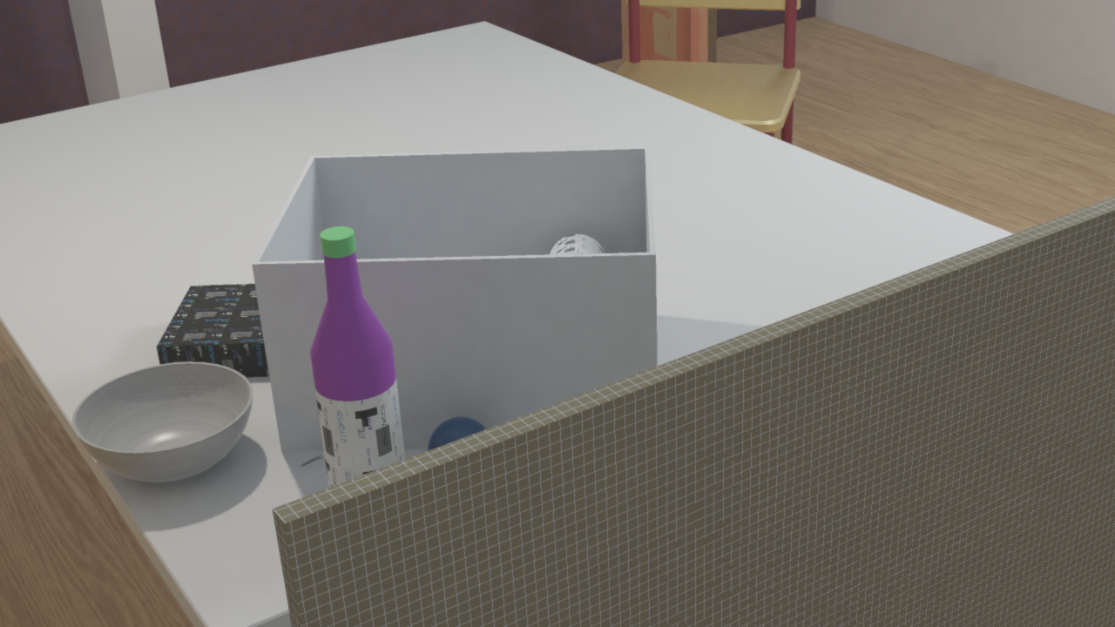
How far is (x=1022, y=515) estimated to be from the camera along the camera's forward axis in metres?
1.36

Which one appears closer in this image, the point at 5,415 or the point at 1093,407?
the point at 1093,407

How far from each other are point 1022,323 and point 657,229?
0.78 metres

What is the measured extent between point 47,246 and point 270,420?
0.65m

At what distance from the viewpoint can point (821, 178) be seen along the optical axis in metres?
2.11

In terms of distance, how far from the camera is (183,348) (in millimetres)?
1620

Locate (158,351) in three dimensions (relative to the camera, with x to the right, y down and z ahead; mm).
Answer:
(-461, 44, 1622)

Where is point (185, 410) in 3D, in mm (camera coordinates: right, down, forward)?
(-406, 106, 1533)

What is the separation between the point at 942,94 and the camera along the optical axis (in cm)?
455.9

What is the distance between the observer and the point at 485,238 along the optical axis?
1690 mm

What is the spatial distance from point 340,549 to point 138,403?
2.256 ft

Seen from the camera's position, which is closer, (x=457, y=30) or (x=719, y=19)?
(x=457, y=30)

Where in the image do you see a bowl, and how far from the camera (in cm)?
(165, 420), 152.8 cm

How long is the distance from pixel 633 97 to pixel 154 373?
119.9 centimetres

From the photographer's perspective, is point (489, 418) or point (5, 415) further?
point (5, 415)

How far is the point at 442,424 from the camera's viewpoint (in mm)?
1406

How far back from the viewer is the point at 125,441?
1495mm

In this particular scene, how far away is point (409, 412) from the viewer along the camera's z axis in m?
1.46
